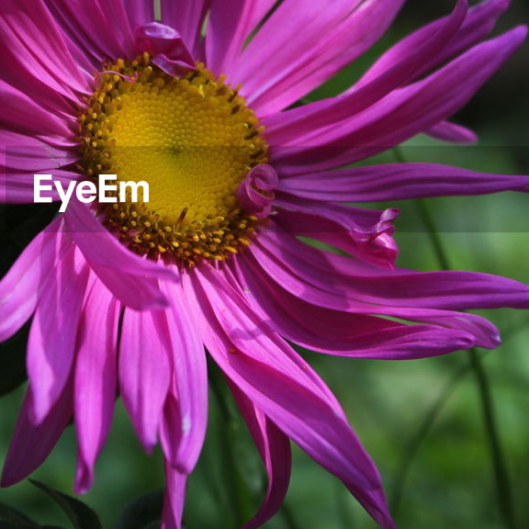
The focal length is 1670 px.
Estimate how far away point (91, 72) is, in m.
0.18
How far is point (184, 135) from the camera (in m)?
0.19
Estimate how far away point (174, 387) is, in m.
0.16
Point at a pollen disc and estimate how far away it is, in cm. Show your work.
Location: (174, 158)
Edges: (124, 60), (220, 257)
Size in the image = √((220 − 124)² + (257 − 60)²) = 219 px
Physical size ≈ 2.4 cm
Distance from the camera = focal length × physical size / size in the image = 1670 × 2.4 / 219 = 18.3 cm
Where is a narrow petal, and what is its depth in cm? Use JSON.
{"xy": [390, 284], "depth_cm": 17.4}
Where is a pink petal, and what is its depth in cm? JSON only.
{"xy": [413, 183], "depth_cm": 17.8}
